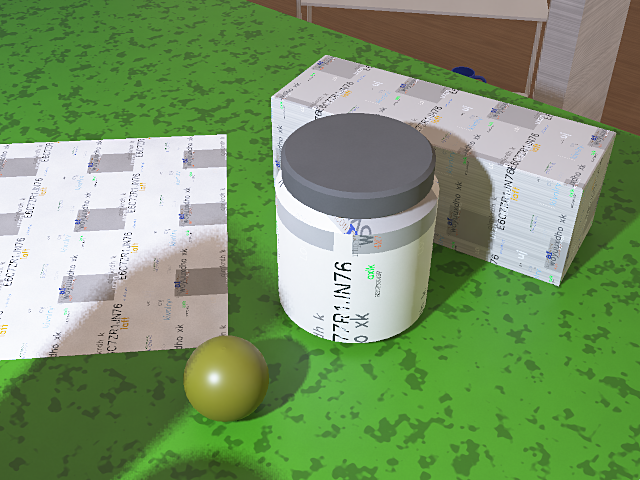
Query: What's the depth of the jar @ (355, 226) in this frame in centimetres? Number only.
Result: 37.8
Query: What's the depth of the ball @ (226, 378) in this frame in centimetres? Number only.
Result: 36.5
Query: What's the depth of point (360, 290) in this frame in centimetres? Number only.
Result: 39.9
Query: What's the depth of point (209, 136) in this frame in centimetres? Number only.
Result: 58.8
Query: What's the depth of the box @ (484, 165) in this frame in centimetres? Number only.
Result: 44.6
Query: What's the depth of point (530, 452) in this frame in centimetres? Number only.
Result: 37.7
Query: How far does the camera sit from point (243, 416) in centimetres? Number only.
Result: 37.7
